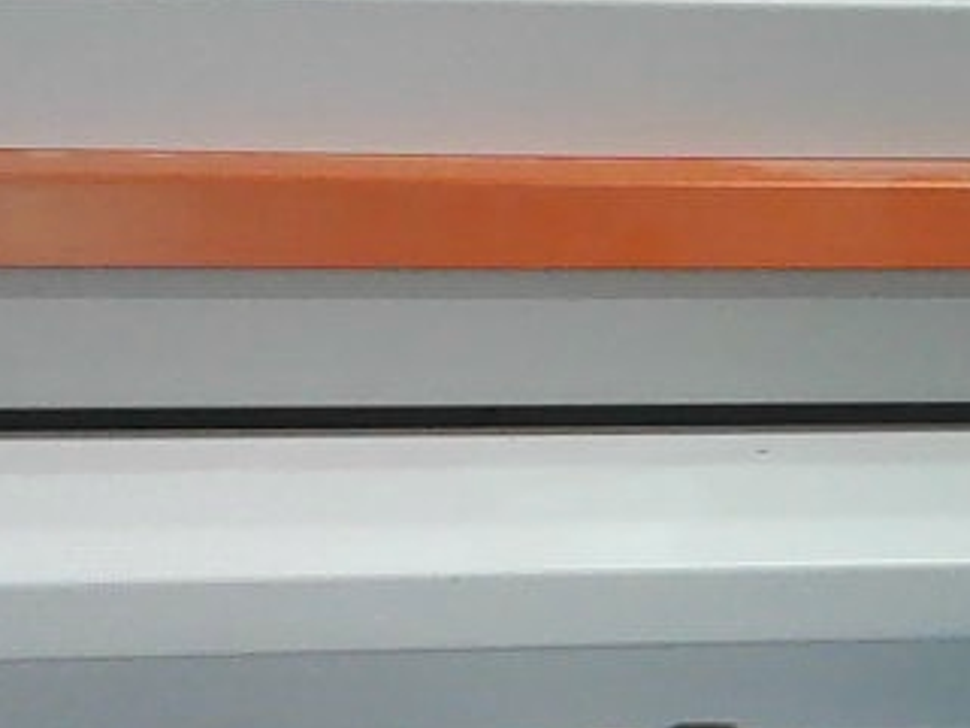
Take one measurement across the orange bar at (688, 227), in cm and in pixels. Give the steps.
Physical size ≈ 2.5 cm
Endpoints: (688, 161), (688, 267)
Apparent size = 267 − 161 = 106 px
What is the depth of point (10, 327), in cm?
34.6
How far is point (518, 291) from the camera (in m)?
0.344
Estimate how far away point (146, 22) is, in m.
0.324
